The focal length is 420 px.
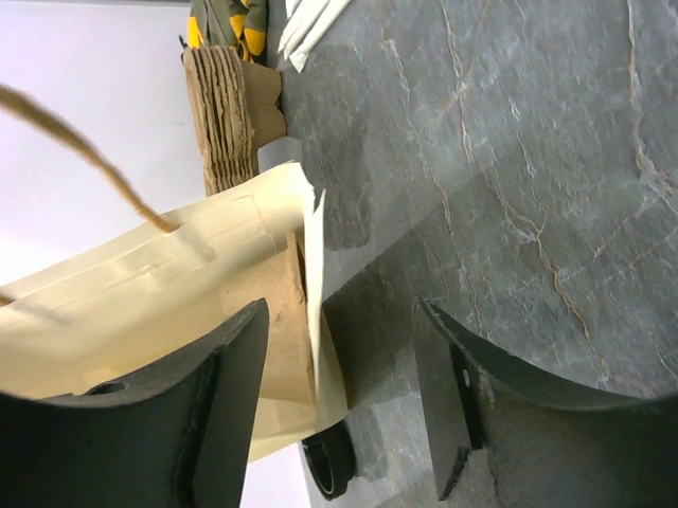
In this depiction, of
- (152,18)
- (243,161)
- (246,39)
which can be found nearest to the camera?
(243,161)

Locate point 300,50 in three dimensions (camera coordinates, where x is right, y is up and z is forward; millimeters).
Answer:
(-35, 160, 321)

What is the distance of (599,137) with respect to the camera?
0.403 ft

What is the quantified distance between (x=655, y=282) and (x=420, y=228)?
11.9 cm

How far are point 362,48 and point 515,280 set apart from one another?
163 mm

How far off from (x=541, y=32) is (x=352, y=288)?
0.228m

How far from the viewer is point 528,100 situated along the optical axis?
0.143 meters

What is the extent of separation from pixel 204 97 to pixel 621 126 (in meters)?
0.324

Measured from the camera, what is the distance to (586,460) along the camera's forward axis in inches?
1.94

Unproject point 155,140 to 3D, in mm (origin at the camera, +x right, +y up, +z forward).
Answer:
(-309, 188, 671)

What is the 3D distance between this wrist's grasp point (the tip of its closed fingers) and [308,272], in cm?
4.8

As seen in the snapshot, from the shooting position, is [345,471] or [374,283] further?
[345,471]

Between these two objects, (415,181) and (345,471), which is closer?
(415,181)

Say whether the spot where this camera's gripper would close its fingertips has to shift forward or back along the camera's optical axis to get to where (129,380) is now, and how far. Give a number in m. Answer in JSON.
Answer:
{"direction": "back", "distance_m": 0.070}

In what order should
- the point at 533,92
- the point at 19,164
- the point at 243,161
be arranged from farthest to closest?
the point at 19,164
the point at 243,161
the point at 533,92

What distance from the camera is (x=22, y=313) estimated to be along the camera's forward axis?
0.594ft

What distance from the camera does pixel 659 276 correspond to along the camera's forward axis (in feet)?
0.376

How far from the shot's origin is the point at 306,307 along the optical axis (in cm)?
19.3

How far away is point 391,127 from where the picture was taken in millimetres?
230

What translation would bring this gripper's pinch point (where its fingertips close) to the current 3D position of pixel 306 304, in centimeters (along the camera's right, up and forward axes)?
(-1.6, -0.4, 4.4)

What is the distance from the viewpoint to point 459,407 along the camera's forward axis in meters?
0.090

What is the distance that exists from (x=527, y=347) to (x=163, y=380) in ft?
0.460

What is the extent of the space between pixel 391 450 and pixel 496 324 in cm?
18.4

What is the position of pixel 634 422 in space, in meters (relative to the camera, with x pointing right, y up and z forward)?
(0.029, -0.017, 0.041)

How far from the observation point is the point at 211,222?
18.8cm

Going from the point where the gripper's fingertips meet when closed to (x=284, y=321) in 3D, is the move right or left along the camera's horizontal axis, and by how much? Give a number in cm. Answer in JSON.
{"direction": "left", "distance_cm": 2.7}
